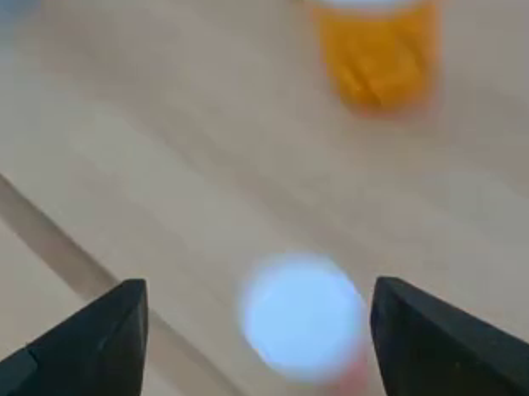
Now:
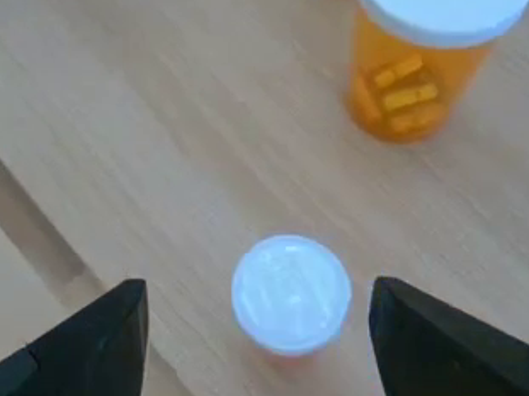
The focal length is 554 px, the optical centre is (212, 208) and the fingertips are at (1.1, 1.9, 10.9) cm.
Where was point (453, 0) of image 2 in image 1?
out of view
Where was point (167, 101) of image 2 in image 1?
[178, 131]
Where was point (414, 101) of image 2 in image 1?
[393, 71]
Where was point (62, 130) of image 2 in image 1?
[90, 176]
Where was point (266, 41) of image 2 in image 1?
[259, 57]
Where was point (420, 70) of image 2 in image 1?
[392, 42]
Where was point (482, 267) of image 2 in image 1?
[495, 216]
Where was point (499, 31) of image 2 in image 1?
out of view
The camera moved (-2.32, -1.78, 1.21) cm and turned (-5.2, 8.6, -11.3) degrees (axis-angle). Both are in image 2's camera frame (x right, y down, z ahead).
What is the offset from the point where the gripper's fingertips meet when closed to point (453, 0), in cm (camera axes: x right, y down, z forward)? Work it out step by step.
In image 1: out of view, so can't triangulate
Estimated depth ~ 13.7 cm
Right of the camera = (x - centre x) * depth / focal length = (453 - 212) * 13.7 / 554 = 6.0 cm
Down from the camera = (y - centre y) * depth / focal length = (0 - 208) * 13.7 / 554 = -5.1 cm
From the fingertips = (right, down, depth) - fingertips = (6.0, -5.1, 13.7) - (1.1, 1.9, 10.9) = (4.9, -7.0, 2.8) cm
Between the fingers? no
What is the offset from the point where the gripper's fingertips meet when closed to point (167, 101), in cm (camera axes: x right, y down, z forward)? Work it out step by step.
In image 1: (178, 131)
Lens distortion: small
With the camera's turn undone = (178, 131) rotated by (5.2, -8.6, 11.3) degrees = (114, 63)
Shift in x = 114 - 167 = -53 px
Pixels from centre = 114 - 212 = -98 px
Depth = (focal length * move right - pixels from centre * move ahead) / shift = (554 * (-2.32) - (-98) * 1.21) / (-53) = (-1285.28 - (-118.58)) / (-53) = -1166.7 / (-53) = 22.0 cm
Right of the camera = (x - centre x) * depth / focal length = (167 - 212) * 22.0 / 554 = -1.8 cm
Down from the camera = (y - centre y) * depth / focal length = (101 - 208) * 22.0 / 554 = -4.2 cm
From the fingertips = (right, down, depth) - fingertips = (-1.8, -4.2, 22.0) - (1.1, 1.9, 10.9) = (-2.9, -6.1, 11.1) cm
Between the fingers? no
